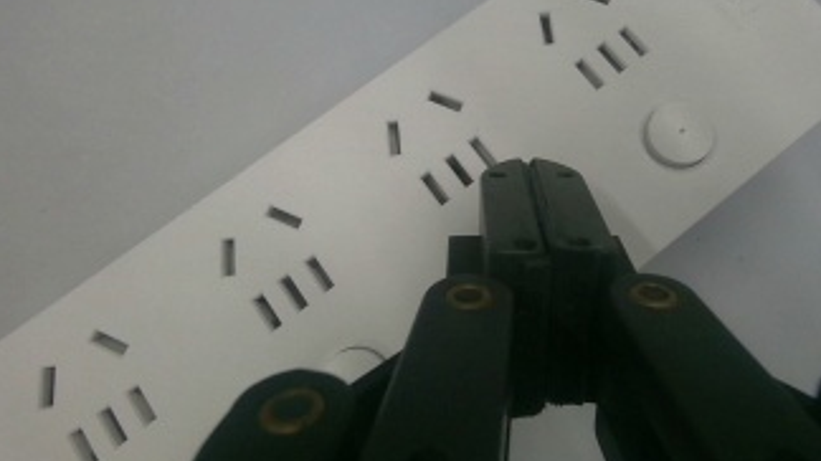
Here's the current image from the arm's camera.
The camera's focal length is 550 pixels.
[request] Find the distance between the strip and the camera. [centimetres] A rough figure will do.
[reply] 12
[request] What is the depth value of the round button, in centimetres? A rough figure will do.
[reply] 12
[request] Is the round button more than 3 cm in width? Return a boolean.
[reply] false
